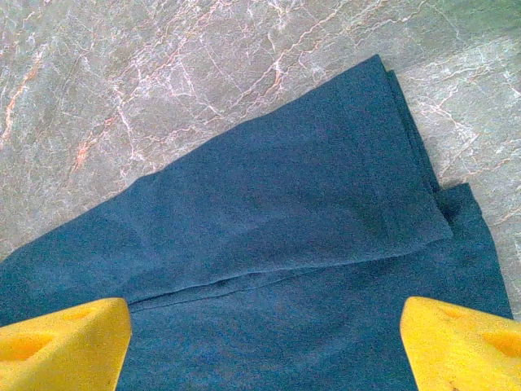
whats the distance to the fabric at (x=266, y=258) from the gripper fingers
11.6cm
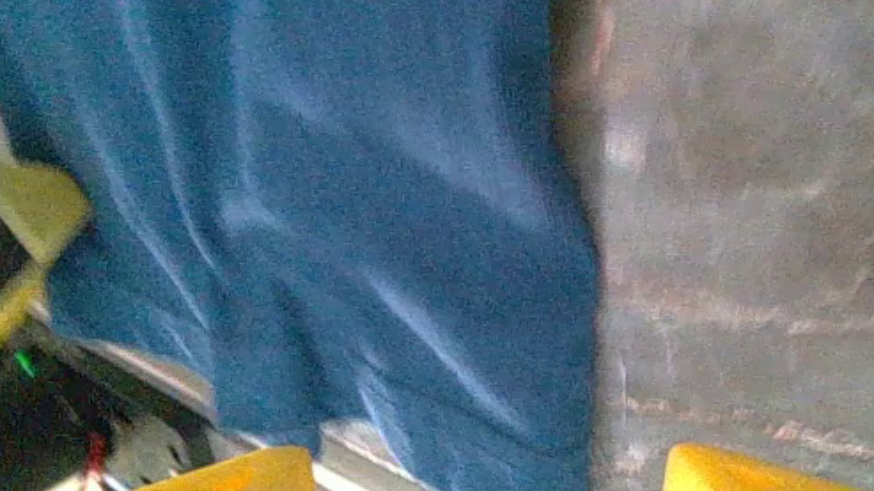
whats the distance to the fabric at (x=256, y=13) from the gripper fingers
9.5cm
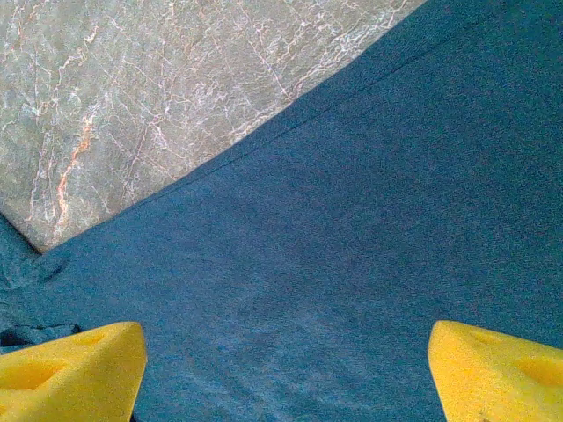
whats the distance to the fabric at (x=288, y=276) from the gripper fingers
7.8cm
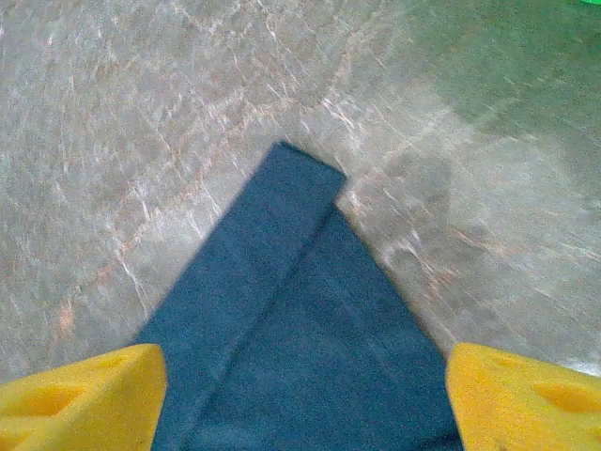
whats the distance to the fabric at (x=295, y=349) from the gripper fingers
9.5cm
